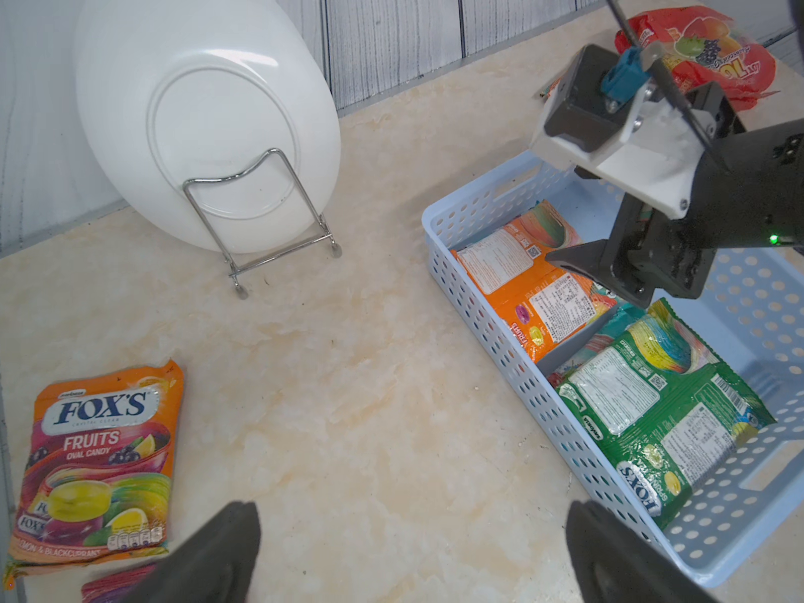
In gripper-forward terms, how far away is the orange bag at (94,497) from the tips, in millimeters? 127 mm.
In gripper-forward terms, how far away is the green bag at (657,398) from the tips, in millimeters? 169 mm.
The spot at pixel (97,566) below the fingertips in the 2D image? Yes.
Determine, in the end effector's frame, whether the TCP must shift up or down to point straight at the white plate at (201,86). Up.
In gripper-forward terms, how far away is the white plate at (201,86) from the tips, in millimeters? 237 mm.
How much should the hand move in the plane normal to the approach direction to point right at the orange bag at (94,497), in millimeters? Left 258 mm, down 164 mm.
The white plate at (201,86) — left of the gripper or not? Yes.
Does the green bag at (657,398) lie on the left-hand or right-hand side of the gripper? Right.
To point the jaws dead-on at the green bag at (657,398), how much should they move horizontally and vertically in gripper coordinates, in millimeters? Right 220 mm, down 101 mm.
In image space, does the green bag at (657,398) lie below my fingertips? No.
